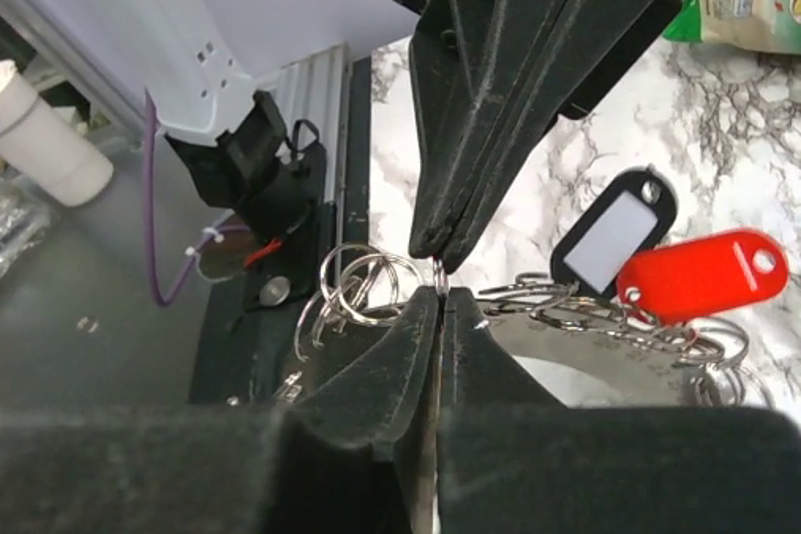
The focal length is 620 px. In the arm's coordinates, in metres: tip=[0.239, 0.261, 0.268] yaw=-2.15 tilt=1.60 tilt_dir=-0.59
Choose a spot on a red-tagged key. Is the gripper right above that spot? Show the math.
Red-tagged key: at (684, 282)
Where the gripper would land: (444, 300)
Error right in the image ~ 0.058 m
Error up in the image ~ 0.018 m
Image right, in the arm's axes = (cos(yaw), sin(yaw)) = (cos(-2.15), sin(-2.15)) = (-0.547, -0.837)
Image up, in the arm's axes = (-sin(yaw), cos(yaw)) = (0.837, -0.547)
Move = error right * image right + error up * image up = 0.058 * (-0.547, -0.837) + 0.018 * (0.837, -0.547) = (-0.017, -0.058) m
New position = tip + move = (0.239, 0.261) + (-0.017, -0.058) = (0.222, 0.203) m
Distance to move = sqrt((-0.017)**2 + (-0.058)**2) = 0.060 m
Lined up (within 0.02 m)? 0.060 >= 0.02, so no
